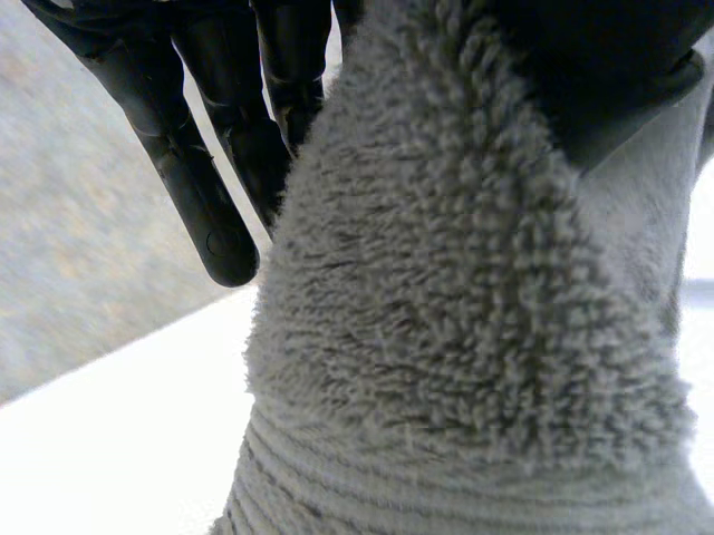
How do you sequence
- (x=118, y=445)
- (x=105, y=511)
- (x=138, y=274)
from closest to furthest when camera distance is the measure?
(x=105, y=511)
(x=118, y=445)
(x=138, y=274)

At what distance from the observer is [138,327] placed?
0.692 meters

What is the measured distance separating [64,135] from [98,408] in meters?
0.369

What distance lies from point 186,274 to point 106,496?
1.280ft

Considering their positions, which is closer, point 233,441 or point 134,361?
point 233,441

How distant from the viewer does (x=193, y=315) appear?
717mm

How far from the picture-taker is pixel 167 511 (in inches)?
13.27

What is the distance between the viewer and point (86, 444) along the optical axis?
1.510 feet

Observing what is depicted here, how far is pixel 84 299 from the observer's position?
0.646 m

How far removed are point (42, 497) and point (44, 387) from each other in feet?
0.957

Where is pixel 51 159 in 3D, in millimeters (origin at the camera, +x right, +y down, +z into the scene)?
(-418, -152, 593)

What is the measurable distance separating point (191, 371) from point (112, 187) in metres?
0.304

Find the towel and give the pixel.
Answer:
(469,313)

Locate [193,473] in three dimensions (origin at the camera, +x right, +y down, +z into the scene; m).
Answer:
(-0.139, 0.171, 0.368)

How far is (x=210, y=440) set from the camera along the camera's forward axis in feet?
1.321

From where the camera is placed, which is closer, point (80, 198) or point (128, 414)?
point (128, 414)

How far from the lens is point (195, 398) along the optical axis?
478 mm

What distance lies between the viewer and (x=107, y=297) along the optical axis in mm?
661
